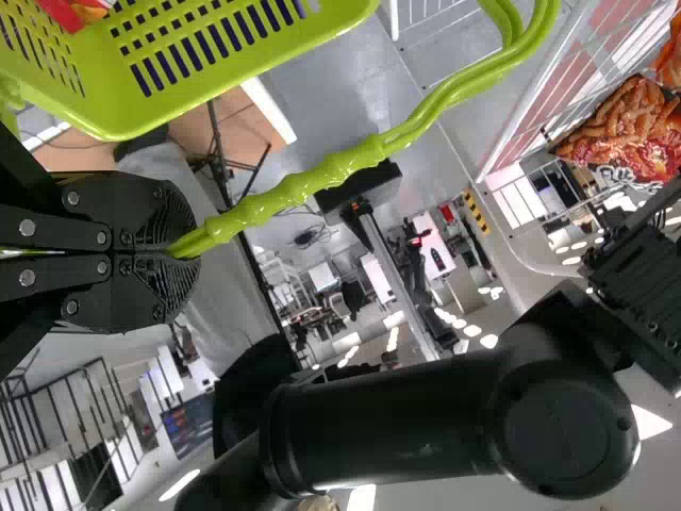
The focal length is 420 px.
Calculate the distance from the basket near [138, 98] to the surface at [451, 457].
Around 35.9 cm.
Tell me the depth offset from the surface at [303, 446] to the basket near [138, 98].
Around 8.4 cm.
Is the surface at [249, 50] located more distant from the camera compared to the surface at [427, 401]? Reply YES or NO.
YES.
